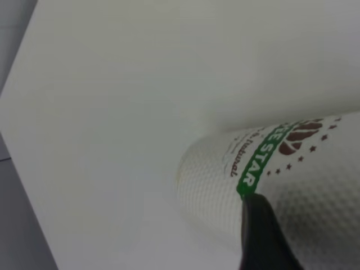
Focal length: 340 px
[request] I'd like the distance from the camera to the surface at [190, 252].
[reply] approx. 0.305 m
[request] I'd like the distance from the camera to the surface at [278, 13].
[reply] approx. 0.198 m
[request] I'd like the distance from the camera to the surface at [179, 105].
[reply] approx. 0.270 m
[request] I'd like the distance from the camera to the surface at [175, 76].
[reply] approx. 0.264 m
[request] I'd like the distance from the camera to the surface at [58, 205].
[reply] approx. 0.468 m
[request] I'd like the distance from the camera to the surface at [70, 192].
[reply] approx. 0.435 m
